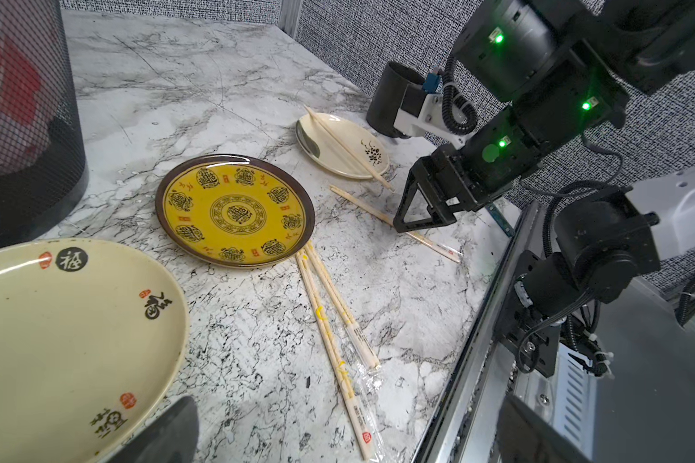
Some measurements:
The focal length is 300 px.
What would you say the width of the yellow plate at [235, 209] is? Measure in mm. 147 mm
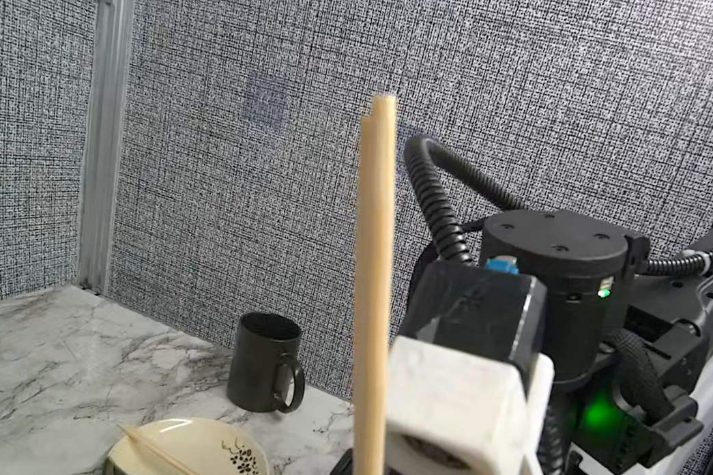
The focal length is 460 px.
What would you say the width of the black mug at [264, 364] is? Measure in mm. 87 mm
